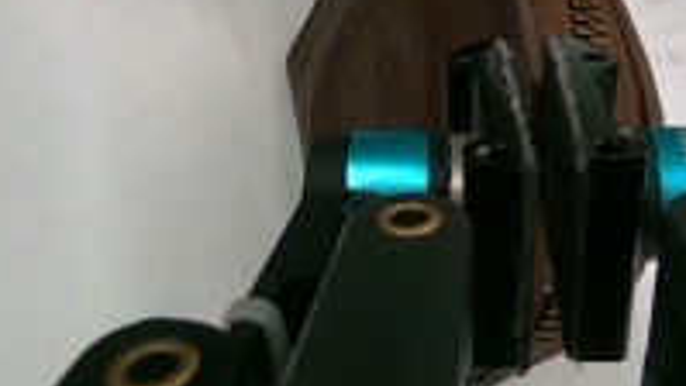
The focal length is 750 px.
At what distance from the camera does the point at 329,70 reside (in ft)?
0.567

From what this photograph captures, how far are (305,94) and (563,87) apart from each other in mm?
110

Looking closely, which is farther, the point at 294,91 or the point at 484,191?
the point at 294,91

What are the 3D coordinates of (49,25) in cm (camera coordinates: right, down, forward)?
(-8.0, -4.7, 22.2)

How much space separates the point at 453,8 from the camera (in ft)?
0.382

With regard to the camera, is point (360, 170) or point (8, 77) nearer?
point (360, 170)

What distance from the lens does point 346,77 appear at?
164mm

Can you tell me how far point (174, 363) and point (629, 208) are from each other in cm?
4.8

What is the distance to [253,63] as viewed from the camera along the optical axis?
215 millimetres

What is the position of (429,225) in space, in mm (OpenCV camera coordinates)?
(8, 3, 71)

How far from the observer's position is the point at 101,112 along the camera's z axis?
0.670 feet

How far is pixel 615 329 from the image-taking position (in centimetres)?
8.8

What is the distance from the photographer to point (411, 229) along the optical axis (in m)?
0.072

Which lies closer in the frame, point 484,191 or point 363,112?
point 484,191

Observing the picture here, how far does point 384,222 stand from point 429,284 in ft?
0.036

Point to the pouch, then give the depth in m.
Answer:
(401, 5), 0.137 m

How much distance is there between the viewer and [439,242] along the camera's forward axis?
0.226ft

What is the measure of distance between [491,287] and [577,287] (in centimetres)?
1.0
